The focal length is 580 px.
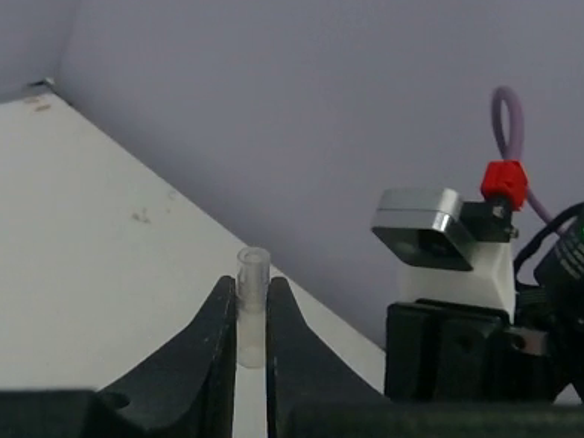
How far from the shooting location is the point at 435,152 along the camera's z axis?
0.716 m

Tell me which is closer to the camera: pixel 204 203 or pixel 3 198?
pixel 3 198

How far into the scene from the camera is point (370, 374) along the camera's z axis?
2.402 feet

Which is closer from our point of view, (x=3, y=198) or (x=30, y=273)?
(x=30, y=273)

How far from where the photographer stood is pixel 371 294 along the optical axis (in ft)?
2.680

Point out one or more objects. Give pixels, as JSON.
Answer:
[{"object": "clear thin pen", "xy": [254, 268]}]

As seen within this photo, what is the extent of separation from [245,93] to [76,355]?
1.355 feet

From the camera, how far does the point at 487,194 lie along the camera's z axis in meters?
0.262

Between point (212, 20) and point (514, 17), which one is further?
point (212, 20)

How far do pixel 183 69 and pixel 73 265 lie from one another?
0.335 m

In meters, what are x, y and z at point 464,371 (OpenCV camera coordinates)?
(0.074, 0.066, 0.252)

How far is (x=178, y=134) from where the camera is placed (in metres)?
0.855

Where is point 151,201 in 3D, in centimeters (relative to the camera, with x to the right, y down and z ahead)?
(-19.0, -2.3, 77.9)

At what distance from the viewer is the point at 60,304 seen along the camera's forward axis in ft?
1.900

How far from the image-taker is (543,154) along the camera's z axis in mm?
668

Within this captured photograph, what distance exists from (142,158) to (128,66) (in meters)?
0.139

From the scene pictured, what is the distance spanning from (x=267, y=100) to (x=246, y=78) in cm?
4.2

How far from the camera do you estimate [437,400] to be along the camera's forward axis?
0.260 metres
